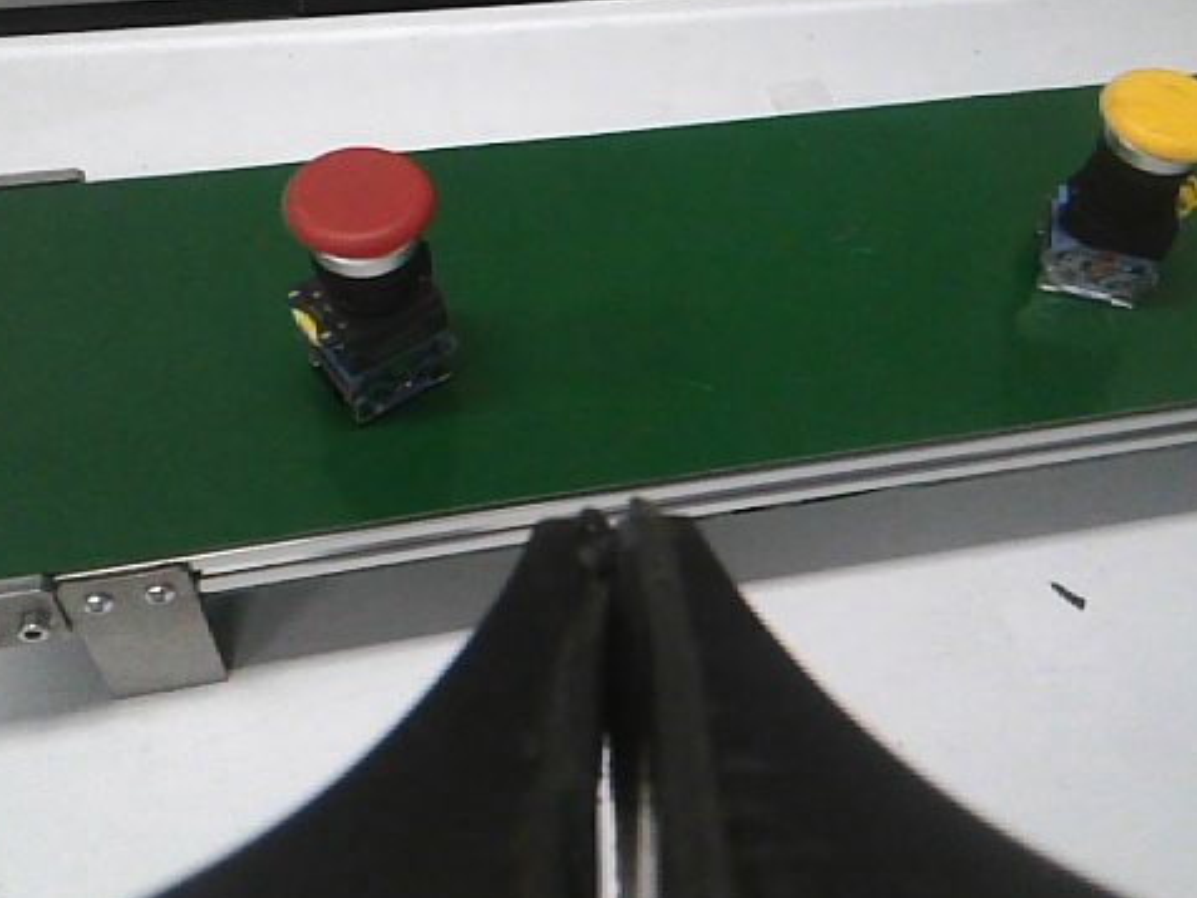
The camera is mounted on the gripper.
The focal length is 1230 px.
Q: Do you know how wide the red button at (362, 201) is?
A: 1.5 in
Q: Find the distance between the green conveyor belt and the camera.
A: 14.2 in
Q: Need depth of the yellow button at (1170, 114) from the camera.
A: 14.4 in
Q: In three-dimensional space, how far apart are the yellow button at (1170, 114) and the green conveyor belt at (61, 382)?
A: 13.1 in
